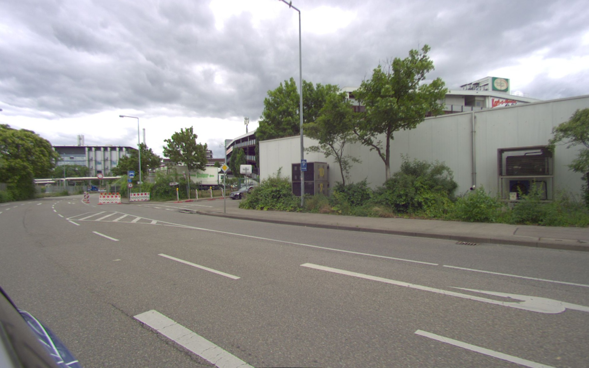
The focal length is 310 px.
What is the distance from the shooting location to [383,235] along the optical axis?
9.64 m

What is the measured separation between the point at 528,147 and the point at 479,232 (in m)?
6.19

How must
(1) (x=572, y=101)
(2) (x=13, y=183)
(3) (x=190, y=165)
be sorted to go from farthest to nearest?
(2) (x=13, y=183) > (3) (x=190, y=165) > (1) (x=572, y=101)

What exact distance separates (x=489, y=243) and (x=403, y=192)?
528cm

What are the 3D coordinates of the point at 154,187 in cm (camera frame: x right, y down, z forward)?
(-1648, 51, 3732)

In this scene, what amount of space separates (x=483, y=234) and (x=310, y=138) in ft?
42.0

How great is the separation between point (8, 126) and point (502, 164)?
70.2 metres

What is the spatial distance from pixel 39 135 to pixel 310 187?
57.1 meters

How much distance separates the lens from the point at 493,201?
10854 mm

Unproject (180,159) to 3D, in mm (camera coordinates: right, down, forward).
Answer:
(-13861, -2907, 38634)

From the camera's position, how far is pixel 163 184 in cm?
3654

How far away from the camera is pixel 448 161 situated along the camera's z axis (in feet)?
48.4

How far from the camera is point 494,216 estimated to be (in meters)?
10.9

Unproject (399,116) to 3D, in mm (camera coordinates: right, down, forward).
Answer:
(4410, -2586, 12323)

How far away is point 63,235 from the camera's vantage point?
993 cm

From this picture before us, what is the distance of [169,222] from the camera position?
552 inches

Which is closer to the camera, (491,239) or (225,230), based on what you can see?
(491,239)

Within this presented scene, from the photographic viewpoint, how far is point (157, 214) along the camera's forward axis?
1842 cm

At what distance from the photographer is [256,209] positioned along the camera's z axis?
62.8 feet

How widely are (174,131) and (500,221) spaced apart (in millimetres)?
38380

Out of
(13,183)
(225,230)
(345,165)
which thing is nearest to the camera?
(225,230)

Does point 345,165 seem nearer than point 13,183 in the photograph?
Yes

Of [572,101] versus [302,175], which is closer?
[572,101]
